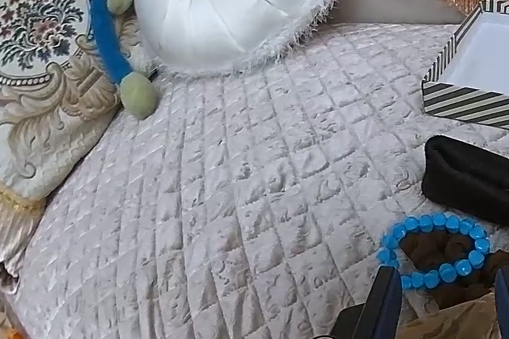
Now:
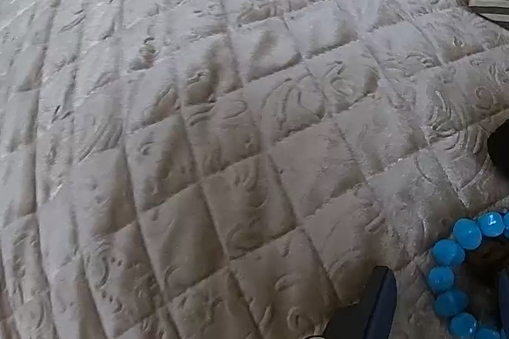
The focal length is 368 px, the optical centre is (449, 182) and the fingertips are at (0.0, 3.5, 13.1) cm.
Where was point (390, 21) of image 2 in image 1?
[378, 133]
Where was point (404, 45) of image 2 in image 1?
[385, 145]
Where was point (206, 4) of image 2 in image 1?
[274, 142]
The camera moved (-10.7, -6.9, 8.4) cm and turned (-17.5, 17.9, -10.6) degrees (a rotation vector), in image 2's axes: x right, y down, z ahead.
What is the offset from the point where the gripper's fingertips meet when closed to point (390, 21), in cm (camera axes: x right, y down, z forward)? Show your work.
Same point in image 1: (378, 133)
Lens distortion: large, but it has little effect on this depth
Without the rotation = (378, 133) rotated by (17.5, -17.9, 10.6) degrees = (256, -33)
Shift in x = 256 - 390 = -134 px
Pixels from centre = 256 - 449 = -193 px
Depth = (focal length × move right - pixels from centre × move ahead) / shift = (368 × (-10.7) - (-193) × 8.4) / (-134) = (-3937.6 - (-1621.2)) / (-134) = -2316.4 / (-134) = 17.3 cm
Right of the camera ≈ -3.0 cm
Down from the camera ≈ -8.2 cm
Offset = (right, down, depth) - fingertips = (-3.0, -8.2, 17.3) - (0.0, 3.5, 13.1) = (-3.0, -11.7, 4.2) cm
If I closed now, would that point be between the fingertips? no
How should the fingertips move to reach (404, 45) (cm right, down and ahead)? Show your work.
Same point in image 1: (385, 145)
Lens distortion: small
Without the rotation = (385, 145) rotated by (17.5, -17.9, 10.6) degrees = (264, -15)
Shift in x = 264 - 404 = -140 px
Pixels from centre = 264 - 449 = -185 px
Depth = (focal length × move right - pixels from centre × move ahead) / shift = (368 × (-10.7) - (-185) × 8.4) / (-140) = (-3937.6 - (-1554)) / (-140) = -2383.6 / (-140) = 17.0 cm
Right of the camera ≈ -2.2 cm
Down from the camera ≈ -6.7 cm
Offset = (right, down, depth) - fingertips = (-2.2, -6.7, 17.0) - (0.0, 3.5, 13.1) = (-2.2, -10.2, 3.9) cm
If I closed now, would that point be between the fingertips? no
